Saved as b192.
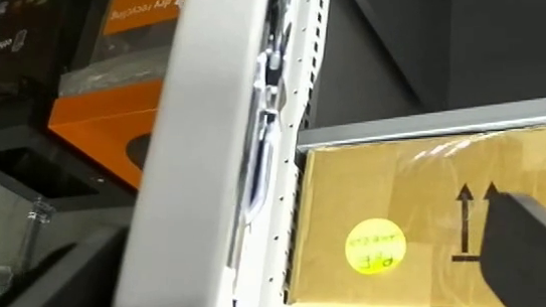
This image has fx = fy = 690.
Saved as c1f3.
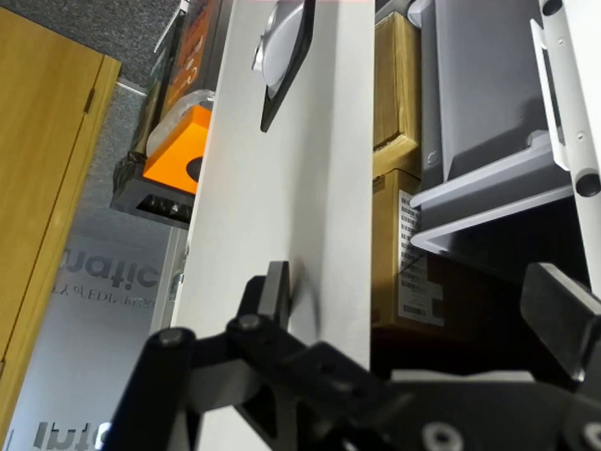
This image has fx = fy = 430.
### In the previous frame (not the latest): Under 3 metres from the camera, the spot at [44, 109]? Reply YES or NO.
YES

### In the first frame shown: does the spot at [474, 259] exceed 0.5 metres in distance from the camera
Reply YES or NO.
YES

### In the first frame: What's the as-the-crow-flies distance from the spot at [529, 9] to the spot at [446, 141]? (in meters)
0.820 metres

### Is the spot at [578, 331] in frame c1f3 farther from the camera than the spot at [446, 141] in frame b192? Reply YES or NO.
NO

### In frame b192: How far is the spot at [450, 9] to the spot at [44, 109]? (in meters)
0.940 metres

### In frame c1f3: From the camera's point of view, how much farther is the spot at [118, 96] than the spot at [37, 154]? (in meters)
0.283 metres

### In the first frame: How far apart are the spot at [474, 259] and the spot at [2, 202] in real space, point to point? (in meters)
1.087 metres

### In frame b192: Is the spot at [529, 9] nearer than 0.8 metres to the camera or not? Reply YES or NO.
NO

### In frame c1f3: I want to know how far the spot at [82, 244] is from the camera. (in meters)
1.567 metres

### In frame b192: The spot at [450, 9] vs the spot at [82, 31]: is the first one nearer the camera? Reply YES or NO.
NO

